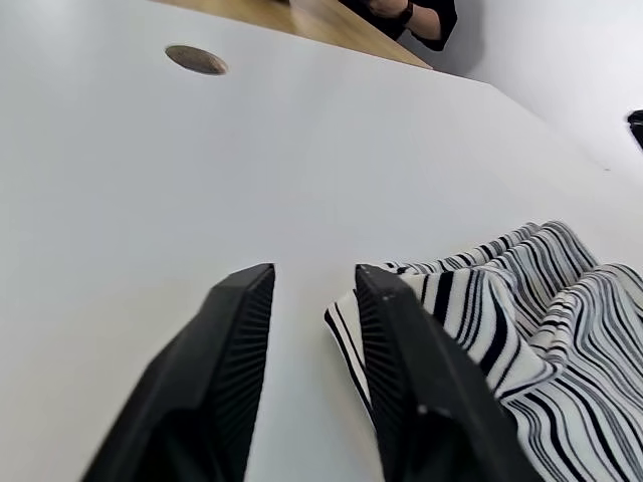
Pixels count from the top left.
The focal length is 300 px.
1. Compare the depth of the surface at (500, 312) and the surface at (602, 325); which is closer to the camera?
The surface at (500, 312).
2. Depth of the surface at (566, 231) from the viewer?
24.7 cm.
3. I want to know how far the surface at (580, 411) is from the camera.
14.3 cm.
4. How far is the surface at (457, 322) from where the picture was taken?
13.4 cm.
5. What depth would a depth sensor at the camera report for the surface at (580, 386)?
15.3 cm.
